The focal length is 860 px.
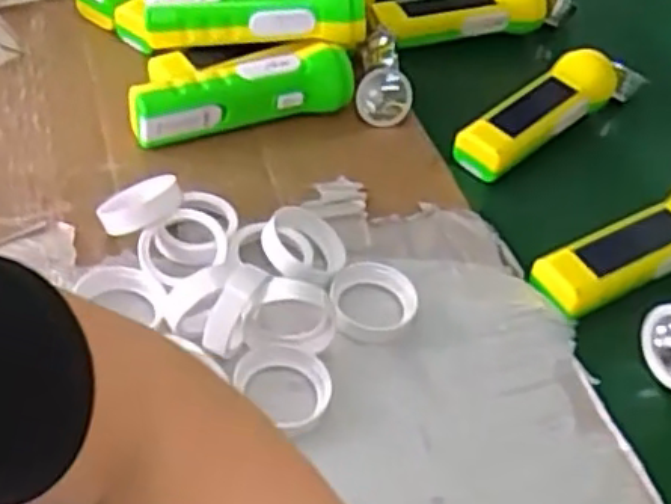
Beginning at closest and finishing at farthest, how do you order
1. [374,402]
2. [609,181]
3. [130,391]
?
[130,391]
[374,402]
[609,181]

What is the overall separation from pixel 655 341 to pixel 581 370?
0.049 metres

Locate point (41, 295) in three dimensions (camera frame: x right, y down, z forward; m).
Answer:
(-0.099, 0.014, 0.289)

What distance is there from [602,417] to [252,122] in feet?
0.987

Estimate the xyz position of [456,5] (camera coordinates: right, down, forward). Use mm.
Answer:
(97, -199, 697)

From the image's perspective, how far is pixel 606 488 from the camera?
46.0 centimetres

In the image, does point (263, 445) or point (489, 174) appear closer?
point (263, 445)

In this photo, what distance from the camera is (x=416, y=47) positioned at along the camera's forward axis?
703 millimetres

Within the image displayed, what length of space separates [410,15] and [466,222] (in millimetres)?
206

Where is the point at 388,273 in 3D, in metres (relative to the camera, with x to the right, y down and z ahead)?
(0.032, 0.013, 0.531)

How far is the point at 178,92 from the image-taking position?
1.850ft

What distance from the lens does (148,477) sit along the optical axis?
12.25 inches

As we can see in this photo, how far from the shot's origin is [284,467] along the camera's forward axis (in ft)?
1.042

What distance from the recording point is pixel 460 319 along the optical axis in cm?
52.4

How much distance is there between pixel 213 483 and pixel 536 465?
0.715ft

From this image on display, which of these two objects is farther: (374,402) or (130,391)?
(374,402)

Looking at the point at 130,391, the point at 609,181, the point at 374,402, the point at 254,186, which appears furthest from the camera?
the point at 609,181

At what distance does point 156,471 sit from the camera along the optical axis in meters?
0.311

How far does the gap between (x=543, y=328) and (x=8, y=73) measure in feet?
1.296

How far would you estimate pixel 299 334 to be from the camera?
490mm

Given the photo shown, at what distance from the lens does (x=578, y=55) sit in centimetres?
65.4

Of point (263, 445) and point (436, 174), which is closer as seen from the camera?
point (263, 445)

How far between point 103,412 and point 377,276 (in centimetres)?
25.1
